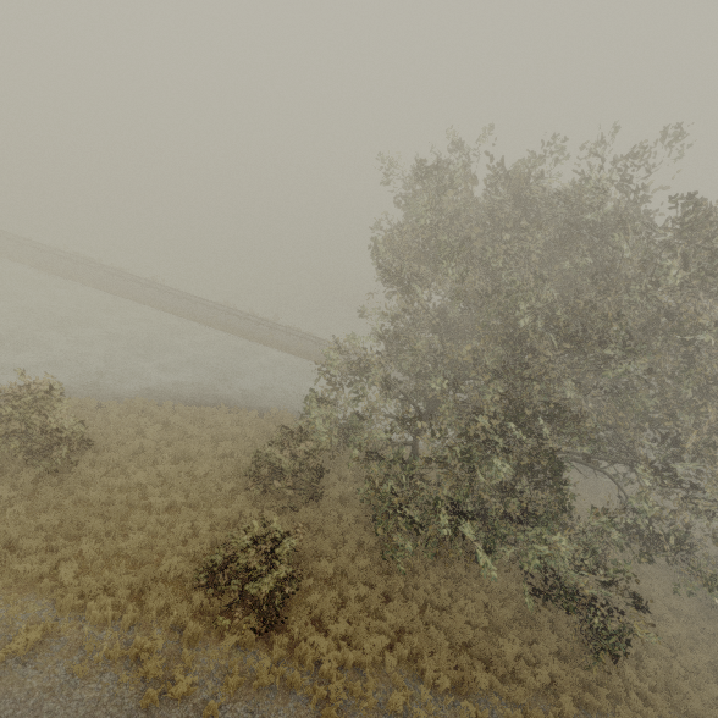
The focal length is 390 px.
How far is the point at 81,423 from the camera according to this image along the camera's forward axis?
1318 cm

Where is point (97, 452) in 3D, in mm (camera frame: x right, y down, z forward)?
(-10010, 3565, 14851)

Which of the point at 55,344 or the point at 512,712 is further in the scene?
the point at 55,344

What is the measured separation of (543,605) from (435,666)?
4.23 meters

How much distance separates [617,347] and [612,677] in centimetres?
1132

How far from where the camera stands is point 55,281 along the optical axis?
29.8m

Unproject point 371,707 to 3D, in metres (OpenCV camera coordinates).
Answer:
(0.32, 8.76, 9.94)

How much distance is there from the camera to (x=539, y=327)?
10.5 meters

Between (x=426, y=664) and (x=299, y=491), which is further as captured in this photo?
(x=299, y=491)

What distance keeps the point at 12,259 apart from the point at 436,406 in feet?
112

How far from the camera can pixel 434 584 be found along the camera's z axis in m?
14.7

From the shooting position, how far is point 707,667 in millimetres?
15858

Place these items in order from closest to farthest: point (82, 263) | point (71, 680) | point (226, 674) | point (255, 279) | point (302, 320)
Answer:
point (71, 680) < point (226, 674) < point (82, 263) < point (302, 320) < point (255, 279)

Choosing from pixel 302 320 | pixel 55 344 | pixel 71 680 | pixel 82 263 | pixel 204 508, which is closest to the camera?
pixel 71 680

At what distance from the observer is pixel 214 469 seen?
1606cm

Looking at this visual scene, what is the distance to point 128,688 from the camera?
8.60 m

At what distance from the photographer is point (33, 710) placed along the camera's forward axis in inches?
305

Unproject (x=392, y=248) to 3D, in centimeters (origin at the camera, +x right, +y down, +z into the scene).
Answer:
(128, -423, 1489)

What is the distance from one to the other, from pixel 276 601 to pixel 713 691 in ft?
53.9
